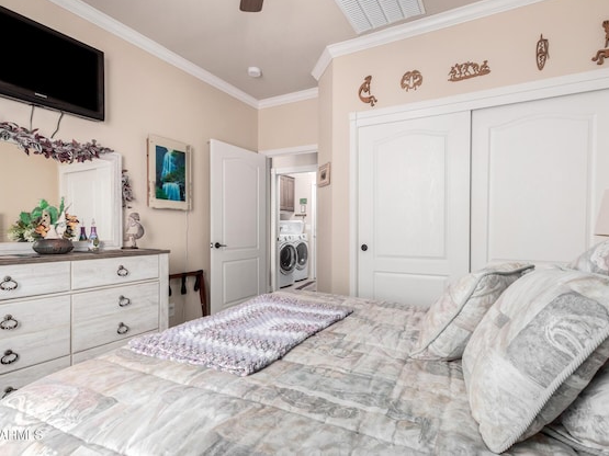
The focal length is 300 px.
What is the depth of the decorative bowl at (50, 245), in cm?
180.8
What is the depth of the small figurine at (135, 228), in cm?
238.9
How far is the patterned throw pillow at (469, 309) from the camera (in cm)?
91.4
